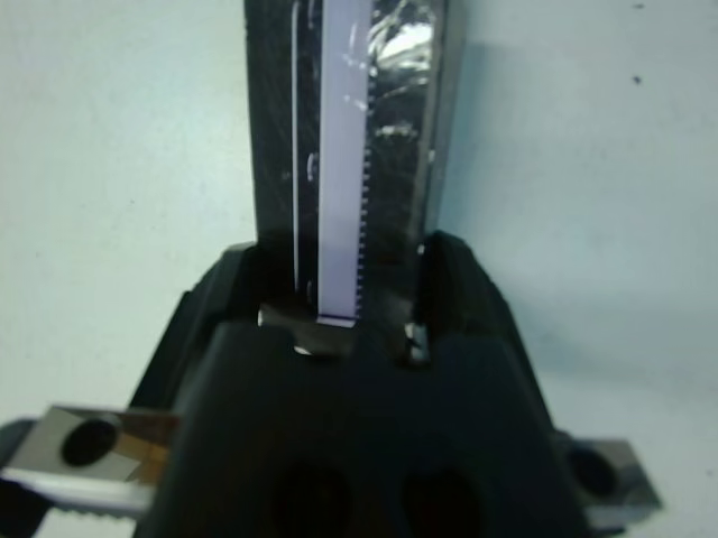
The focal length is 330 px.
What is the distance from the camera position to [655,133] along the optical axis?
10.4 cm

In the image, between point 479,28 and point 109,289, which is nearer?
point 479,28

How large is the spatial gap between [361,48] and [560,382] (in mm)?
125

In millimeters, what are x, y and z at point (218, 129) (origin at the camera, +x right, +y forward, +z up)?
(-48, 128, 55)

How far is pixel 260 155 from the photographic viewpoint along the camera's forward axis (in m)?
0.10

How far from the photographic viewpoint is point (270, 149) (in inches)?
3.77

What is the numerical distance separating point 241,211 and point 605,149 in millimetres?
129

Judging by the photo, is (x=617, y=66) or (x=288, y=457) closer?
(x=288, y=457)

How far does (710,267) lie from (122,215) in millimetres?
218

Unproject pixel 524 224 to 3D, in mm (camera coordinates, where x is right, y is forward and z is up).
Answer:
(62, 113, 16)

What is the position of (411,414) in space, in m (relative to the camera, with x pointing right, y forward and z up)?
(0.010, 0.048, -0.021)

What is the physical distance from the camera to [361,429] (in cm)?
4.5

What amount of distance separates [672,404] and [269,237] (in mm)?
150

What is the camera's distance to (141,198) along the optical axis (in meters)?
0.14

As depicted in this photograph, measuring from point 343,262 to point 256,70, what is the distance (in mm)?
58

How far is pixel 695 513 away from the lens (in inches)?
4.49

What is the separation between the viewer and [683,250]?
10.6cm

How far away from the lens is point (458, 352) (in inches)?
2.27

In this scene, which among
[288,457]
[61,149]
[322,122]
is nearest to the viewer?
[288,457]

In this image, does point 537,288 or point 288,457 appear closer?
point 288,457

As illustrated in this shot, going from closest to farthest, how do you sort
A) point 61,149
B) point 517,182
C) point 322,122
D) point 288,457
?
point 288,457
point 322,122
point 517,182
point 61,149

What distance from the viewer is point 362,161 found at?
90mm

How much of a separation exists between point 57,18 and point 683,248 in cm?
25.4
